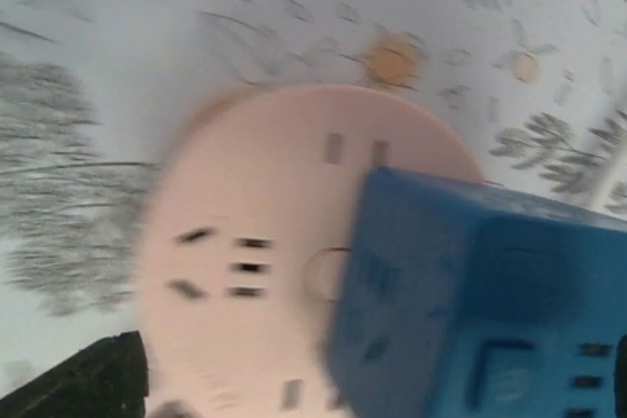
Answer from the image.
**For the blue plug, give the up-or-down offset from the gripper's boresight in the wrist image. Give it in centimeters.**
Up 1.0 cm.

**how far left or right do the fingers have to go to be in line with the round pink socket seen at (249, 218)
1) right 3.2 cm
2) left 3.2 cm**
2) left 3.2 cm

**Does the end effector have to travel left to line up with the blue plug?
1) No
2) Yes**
1) No

